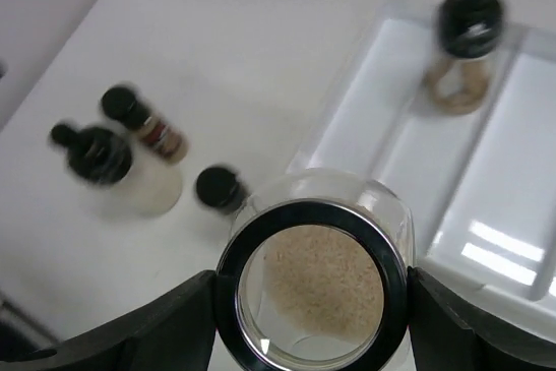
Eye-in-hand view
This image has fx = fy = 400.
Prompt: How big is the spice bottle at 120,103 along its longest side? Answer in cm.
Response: ~10.7 cm

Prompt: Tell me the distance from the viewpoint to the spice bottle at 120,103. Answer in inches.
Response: ~15.0 in

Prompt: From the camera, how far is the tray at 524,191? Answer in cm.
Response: ~39.0 cm

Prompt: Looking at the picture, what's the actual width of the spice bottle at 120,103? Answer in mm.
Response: ~30 mm

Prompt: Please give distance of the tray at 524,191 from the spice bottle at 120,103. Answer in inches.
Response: ~15.8 in

